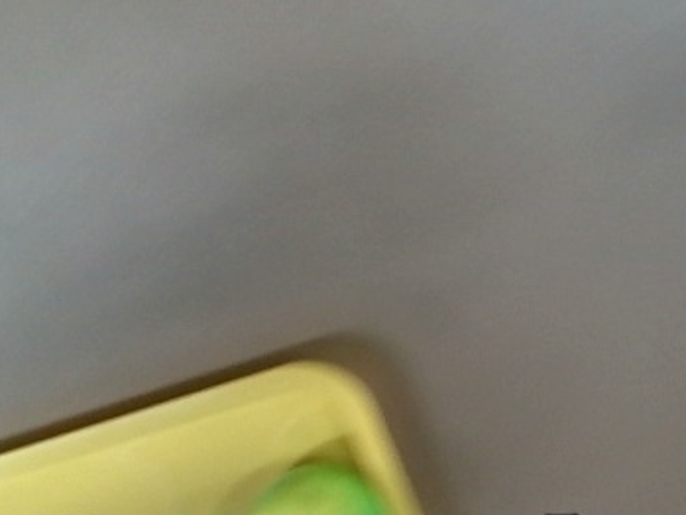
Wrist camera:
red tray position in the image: not in this picture
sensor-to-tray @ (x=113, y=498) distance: 457 millimeters
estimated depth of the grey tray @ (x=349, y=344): not visible
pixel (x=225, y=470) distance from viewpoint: 446 millimeters
